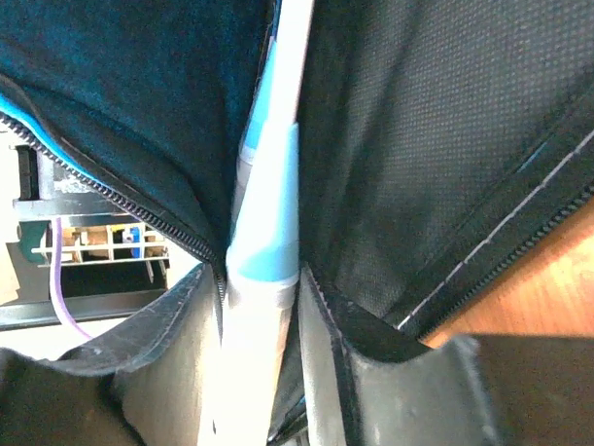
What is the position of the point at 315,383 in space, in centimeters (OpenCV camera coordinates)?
(0.4, 3.8, 10.0)

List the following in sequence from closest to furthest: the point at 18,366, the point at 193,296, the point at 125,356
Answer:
1. the point at 18,366
2. the point at 125,356
3. the point at 193,296

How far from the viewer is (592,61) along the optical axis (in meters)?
0.076

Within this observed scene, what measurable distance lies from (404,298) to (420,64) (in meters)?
0.067

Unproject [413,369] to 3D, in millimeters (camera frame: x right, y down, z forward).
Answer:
(12, 15, 44)

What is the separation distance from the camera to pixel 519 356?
0.116 feet

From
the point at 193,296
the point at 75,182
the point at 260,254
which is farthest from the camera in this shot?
the point at 75,182

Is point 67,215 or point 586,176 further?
point 67,215

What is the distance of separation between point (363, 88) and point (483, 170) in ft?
0.160

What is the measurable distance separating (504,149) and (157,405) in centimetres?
8.6

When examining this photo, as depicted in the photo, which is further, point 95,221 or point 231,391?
point 95,221

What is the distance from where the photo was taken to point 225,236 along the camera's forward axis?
0.466ft

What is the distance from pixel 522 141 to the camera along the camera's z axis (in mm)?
90

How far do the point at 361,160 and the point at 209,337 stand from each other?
75mm

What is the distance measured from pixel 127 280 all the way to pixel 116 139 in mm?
4947

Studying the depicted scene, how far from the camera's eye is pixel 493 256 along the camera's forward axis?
0.099 meters

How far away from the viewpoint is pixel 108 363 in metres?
0.061

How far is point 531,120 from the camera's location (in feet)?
0.286

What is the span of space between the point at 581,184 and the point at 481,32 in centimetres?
3.8

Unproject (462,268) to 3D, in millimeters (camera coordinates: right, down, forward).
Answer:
(41, 11, 109)

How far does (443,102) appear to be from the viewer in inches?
4.18

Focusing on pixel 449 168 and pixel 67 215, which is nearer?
pixel 449 168

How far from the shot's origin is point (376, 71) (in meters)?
0.125
